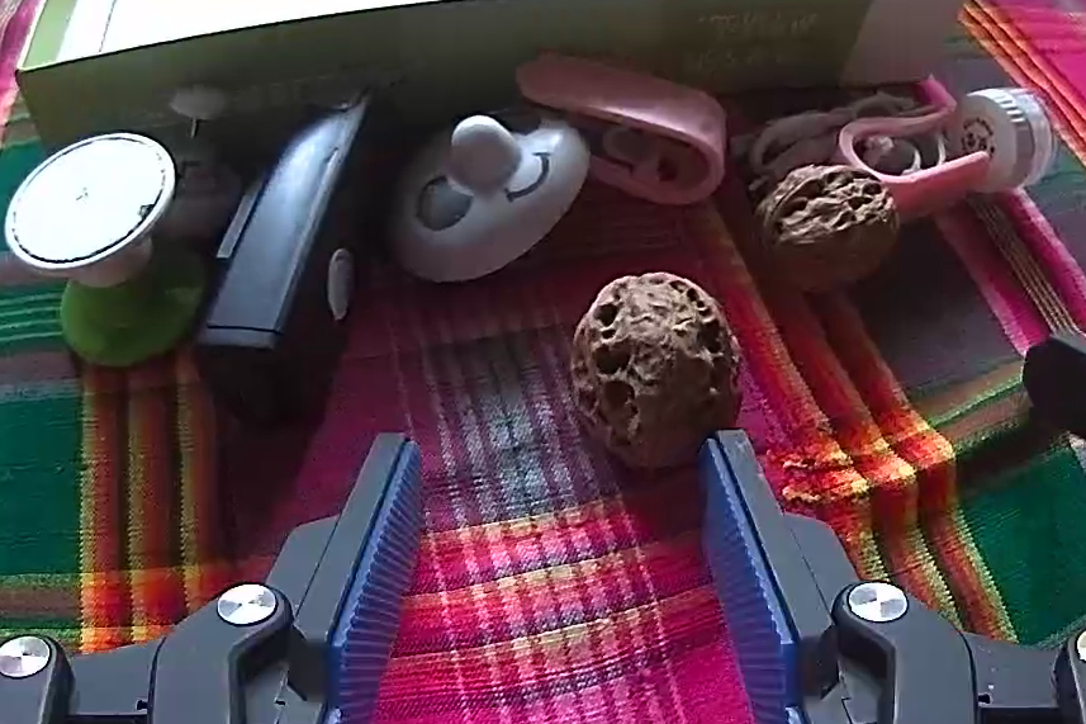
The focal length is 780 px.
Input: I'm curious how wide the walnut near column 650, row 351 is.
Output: The real width of the walnut near column 650, row 351 is roughly 3 centimeters.
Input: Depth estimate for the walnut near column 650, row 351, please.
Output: By my estimate, the walnut near column 650, row 351 is 12 centimeters from the camera.
